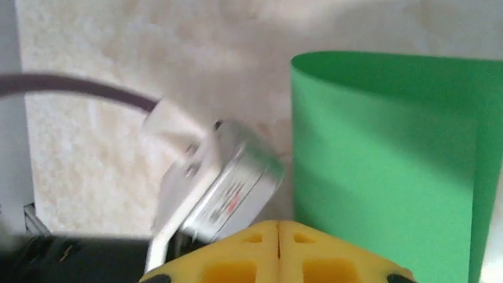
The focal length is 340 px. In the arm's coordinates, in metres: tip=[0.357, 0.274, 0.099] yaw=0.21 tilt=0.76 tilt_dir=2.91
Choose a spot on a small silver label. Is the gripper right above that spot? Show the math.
Small silver label: at (225, 194)
Where the gripper would land: (400, 161)
Gap right in the image ≈ -0.039 m
Gap up in the image ≈ -0.003 m
Image right, in the arm's axes = (cos(yaw), sin(yaw)) = (cos(0.21), sin(0.21)) = (0.978, 0.208)
Image up, in the arm's axes = (-sin(yaw), cos(yaw)) = (-0.208, 0.978)
Move = gap right × image right + gap up × image up = -0.039 × (0.978, 0.208) + (-0.003) × (-0.208, 0.978) = (-0.038, -0.011) m
Target = tip + move = (0.357, 0.274) + (-0.038, -0.011) = (0.319, 0.263) m
Length of the move = √((-0.038)² + (-0.011)²) = 0.040 m
Lined up (within 0.02 m)? 0.040 ≥ 0.02, so no
